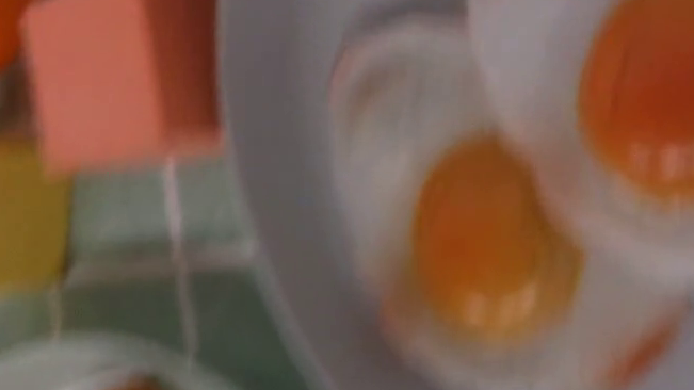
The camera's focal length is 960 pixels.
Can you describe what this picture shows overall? This is a blurry close-up of a pale round dish holding what look like fried eggs. To its left are a pink block and something yellow on a green tiled surface with pale lines. Part of another pale, rounded item shows at the bottom left.
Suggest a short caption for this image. Blurry close-up of fried eggs in a dish
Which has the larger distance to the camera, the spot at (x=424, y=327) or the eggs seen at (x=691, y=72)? spot at (x=424, y=327)
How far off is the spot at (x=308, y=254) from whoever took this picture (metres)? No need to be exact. 0.22
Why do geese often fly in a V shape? Flying in a V helps geese save energy by using the lift from the bird in front.
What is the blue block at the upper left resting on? The block is pink, not blue.
